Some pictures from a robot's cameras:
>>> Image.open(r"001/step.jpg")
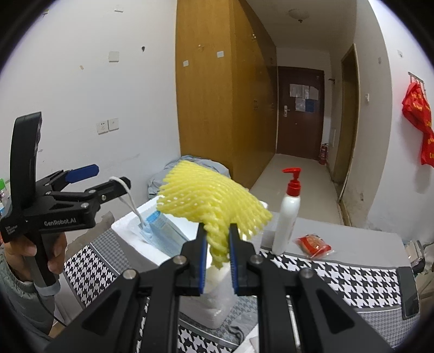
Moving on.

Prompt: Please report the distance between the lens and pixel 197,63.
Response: 1180 millimetres

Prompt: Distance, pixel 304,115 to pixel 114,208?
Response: 3656 millimetres

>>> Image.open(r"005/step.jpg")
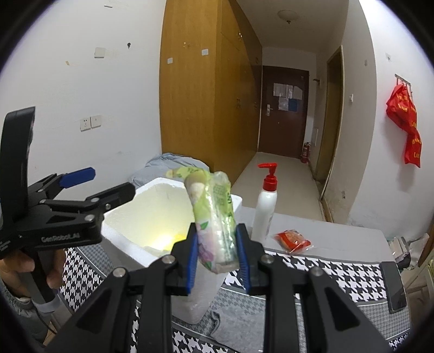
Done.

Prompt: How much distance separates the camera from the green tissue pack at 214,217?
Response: 109 millimetres

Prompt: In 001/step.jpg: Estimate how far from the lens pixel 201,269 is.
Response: 72 millimetres

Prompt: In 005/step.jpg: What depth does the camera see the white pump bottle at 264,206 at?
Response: 306 millimetres

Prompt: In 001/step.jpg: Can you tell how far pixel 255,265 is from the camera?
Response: 70 millimetres

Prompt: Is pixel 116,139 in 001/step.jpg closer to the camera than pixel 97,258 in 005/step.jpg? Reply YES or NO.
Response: NO

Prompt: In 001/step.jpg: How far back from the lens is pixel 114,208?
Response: 1091 millimetres

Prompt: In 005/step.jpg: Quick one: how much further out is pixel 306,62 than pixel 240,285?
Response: 2155 millimetres

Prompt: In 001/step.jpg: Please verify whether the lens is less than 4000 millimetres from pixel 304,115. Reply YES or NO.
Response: YES

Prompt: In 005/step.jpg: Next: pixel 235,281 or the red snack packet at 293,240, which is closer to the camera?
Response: Pixel 235,281

